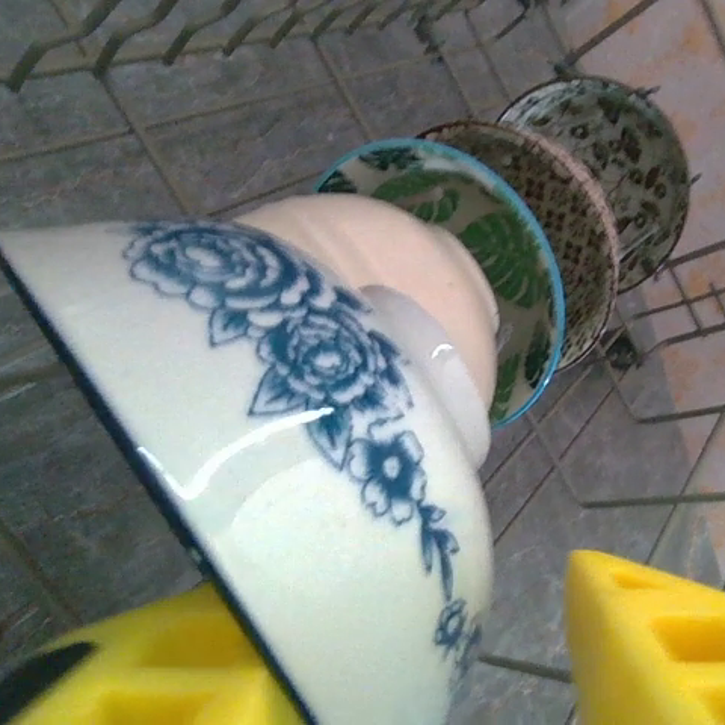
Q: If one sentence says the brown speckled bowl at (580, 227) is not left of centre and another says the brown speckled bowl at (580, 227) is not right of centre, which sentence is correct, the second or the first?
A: the first
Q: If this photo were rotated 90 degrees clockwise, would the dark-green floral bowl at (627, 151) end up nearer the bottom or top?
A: bottom
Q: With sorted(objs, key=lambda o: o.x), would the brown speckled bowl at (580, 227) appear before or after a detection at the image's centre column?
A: after
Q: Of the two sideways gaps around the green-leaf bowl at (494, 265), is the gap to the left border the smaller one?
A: no
